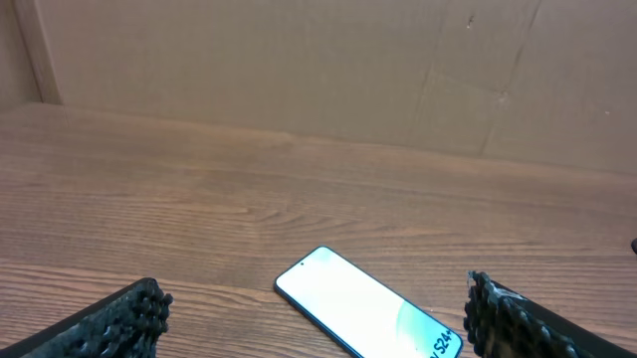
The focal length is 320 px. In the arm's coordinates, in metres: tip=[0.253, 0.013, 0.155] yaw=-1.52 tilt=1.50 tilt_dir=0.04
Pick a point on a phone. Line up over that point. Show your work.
Phone: pixel (376, 324)
Where the gripper would land: below the picture
Error right in the picture ≈ 0.073 m
Error up in the picture ≈ 0.107 m
Picture right, in the arm's axes = (cos(yaw), sin(yaw)) = (cos(-1.52), sin(-1.52)) = (0.051, -0.999)
Picture up, in the arm's axes = (-sin(yaw), cos(yaw)) = (0.999, 0.051)
Move = error right × picture right + error up × picture up = 0.073 × (0.051, -0.999) + 0.107 × (0.999, 0.051) = (0.111, -0.067) m
Goal = tip + move = (0.253, 0.013) + (0.111, -0.067) = (0.364, -0.054) m
Length of the move = √(0.111² + (-0.067)²) = 0.130 m
Lined up already (within 0.02 m)? 0.130 ≥ 0.02, so no
